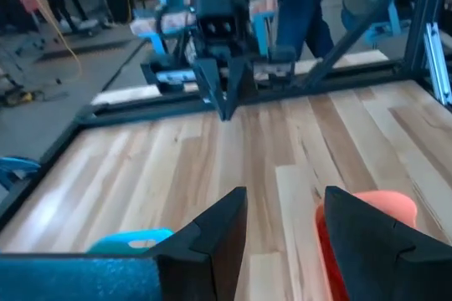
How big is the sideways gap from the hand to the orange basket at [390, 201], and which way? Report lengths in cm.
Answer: right by 12.0
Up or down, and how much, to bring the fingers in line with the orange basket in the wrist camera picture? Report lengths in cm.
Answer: down by 8.9
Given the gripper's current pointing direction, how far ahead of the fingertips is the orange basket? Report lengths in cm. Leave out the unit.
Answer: 15.1
